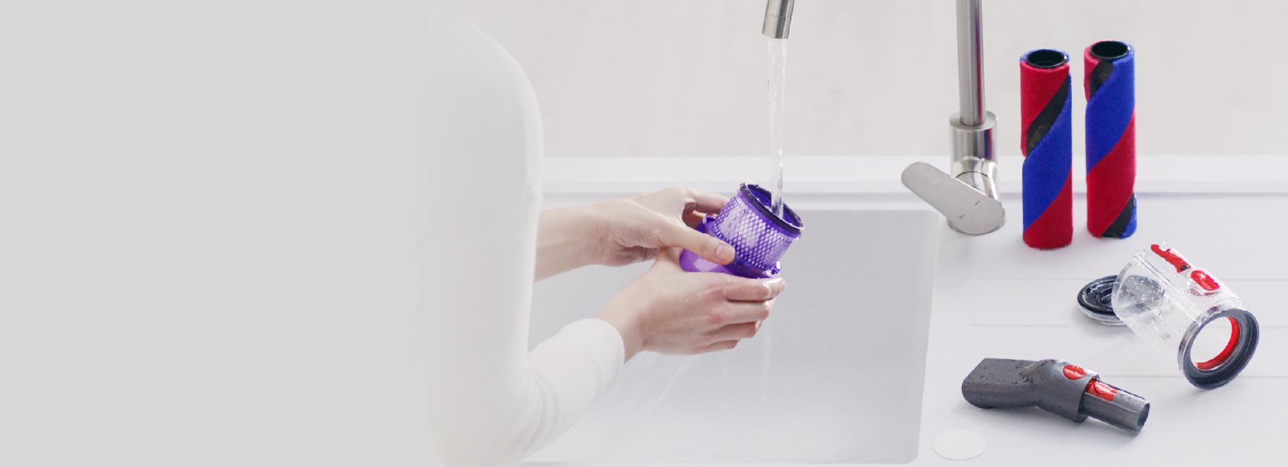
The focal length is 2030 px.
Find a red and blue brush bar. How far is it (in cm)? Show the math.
Location: (1046, 147)
Edge pixels: (1044, 49), (1048, 248)
Size in pixels = √((1048 − 1044)² + (248 − 49)²) = 199 px
Actual size ≈ 22.1 cm
Depth = focal length × actual size ÷ size in pixels = 2030 × 22.1 ÷ 199 = 225.4 cm
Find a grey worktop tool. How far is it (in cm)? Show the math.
Location: (1052, 391)
Edge pixels: (966, 376), (1148, 409)
Size in pixels = √((1148 − 966)² + (409 − 376)²) = 185 px
Actual size ≈ 17.8 cm
Depth = focal length × actual size ÷ size in pixels = 2030 × 17.8 ÷ 185 = 195.3 cm
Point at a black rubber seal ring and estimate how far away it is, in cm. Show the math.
Location: (1234, 356)
Edge pixels: (1194, 384), (1256, 319)
Size in pixels = √((1256 − 1194)² + (384 − 319)²) = 90 px
Actual size ≈ 8.8 cm
Depth = focal length × actual size ÷ size in pixels = 2030 × 8.8 ÷ 90 = 198.5 cm
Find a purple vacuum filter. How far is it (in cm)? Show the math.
Location: (748, 235)
Edge pixels: (684, 268), (795, 212)
Size in pixels = √((795 − 684)² + (268 − 212)²) = 124 px
Actual size ≈ 12.3 cm
Depth = focal length × actual size ÷ size in pixels = 2030 × 12.3 ÷ 124 = 201.4 cm
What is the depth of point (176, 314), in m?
1.19
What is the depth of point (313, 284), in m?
1.28
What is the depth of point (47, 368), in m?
1.13
